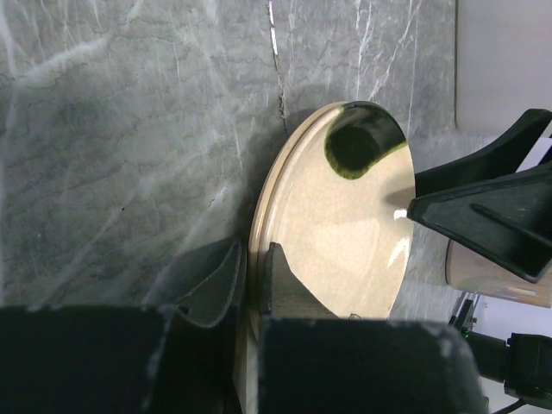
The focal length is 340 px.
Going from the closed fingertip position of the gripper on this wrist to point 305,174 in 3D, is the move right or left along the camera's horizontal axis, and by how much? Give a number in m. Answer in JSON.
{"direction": "right", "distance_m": 0.021}

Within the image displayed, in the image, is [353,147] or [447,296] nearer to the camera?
[353,147]

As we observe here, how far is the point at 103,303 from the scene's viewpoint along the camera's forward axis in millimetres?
112

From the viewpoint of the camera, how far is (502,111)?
40.2 cm

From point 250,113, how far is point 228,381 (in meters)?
0.12

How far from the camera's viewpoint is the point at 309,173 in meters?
0.17

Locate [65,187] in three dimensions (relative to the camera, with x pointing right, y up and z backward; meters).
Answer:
(-0.061, 0.006, -0.098)

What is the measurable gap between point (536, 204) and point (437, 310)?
306 millimetres

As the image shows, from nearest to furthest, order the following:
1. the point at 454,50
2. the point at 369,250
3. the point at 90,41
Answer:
the point at 90,41 < the point at 369,250 < the point at 454,50

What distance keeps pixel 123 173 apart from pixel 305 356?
0.325 ft

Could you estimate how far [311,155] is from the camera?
167mm

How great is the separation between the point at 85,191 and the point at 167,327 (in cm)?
8.3

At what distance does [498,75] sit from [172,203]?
433mm

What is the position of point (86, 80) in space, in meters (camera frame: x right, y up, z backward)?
(-0.056, 0.039, -0.100)

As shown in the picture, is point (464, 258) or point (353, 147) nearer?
point (353, 147)

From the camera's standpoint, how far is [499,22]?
378 millimetres

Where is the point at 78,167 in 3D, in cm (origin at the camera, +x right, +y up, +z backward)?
(-5.9, 1.2, -10.0)

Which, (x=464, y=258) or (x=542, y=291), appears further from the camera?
(x=464, y=258)

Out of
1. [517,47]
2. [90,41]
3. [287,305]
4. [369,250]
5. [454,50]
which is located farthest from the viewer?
[454,50]

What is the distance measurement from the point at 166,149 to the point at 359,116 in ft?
0.34

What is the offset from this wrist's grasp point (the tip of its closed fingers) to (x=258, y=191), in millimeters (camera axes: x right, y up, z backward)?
(-2, 26, -12)

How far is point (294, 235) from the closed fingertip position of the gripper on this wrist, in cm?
2.5

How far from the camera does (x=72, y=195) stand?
99mm

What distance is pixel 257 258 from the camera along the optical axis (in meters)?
0.12

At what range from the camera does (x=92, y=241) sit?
0.10m

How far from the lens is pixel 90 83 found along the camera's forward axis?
0.331ft

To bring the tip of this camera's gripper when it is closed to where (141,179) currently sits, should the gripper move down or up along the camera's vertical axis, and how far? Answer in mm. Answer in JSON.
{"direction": "up", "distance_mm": 28}
